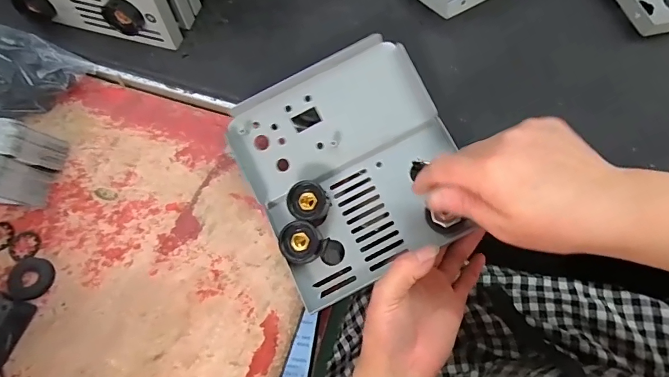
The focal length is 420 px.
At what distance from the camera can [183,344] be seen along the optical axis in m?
0.32

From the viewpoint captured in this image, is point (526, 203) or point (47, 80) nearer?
point (526, 203)

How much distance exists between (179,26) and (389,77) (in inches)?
7.97

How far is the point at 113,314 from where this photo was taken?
0.33 m

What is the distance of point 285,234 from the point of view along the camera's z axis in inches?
12.65

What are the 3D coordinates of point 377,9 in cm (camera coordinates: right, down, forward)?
(4.1, -16.7, 38.6)

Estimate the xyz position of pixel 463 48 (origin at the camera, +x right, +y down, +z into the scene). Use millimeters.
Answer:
(117, -127, 371)

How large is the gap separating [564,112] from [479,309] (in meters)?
0.20

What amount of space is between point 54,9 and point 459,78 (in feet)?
1.20

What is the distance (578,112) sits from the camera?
347 millimetres

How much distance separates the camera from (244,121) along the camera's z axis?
0.35m

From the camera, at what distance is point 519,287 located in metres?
0.44

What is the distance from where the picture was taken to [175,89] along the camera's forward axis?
0.39 metres

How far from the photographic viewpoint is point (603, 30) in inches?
14.41

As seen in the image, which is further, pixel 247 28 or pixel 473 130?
pixel 247 28

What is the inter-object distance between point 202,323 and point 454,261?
205mm

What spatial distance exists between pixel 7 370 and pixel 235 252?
17.4 cm

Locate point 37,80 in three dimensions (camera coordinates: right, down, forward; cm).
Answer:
(-25.1, -9.3, 37.2)

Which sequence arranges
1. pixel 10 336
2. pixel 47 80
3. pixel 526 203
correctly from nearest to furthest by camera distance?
pixel 526 203 < pixel 10 336 < pixel 47 80

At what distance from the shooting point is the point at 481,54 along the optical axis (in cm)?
37.0

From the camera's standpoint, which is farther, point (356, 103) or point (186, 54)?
point (186, 54)

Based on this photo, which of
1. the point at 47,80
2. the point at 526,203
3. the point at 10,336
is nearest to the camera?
the point at 526,203

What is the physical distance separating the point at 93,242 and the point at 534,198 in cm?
32.9
